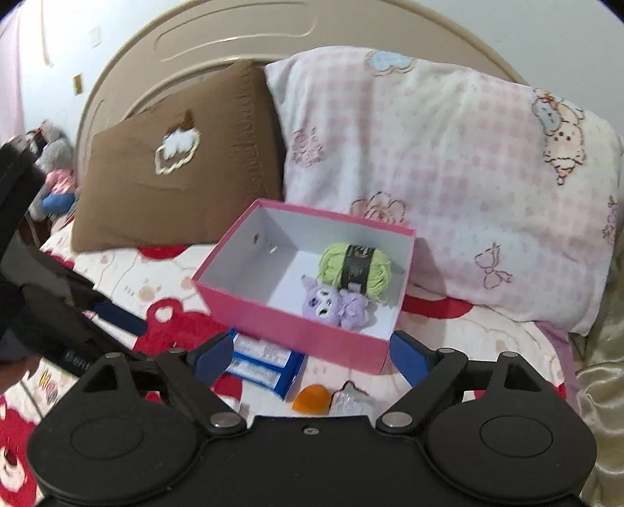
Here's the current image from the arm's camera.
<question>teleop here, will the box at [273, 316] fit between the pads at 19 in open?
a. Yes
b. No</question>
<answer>a.</answer>
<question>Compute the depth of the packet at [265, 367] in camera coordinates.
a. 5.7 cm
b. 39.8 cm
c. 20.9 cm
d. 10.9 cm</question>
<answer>b.</answer>
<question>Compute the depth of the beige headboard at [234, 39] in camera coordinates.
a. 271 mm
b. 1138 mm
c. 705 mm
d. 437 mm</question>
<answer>d.</answer>
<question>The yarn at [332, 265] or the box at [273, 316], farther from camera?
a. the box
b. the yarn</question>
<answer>b.</answer>
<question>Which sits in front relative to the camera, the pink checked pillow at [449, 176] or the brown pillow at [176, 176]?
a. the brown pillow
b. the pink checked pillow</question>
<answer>b.</answer>
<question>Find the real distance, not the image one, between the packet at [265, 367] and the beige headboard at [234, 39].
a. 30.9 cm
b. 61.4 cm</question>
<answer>b.</answer>
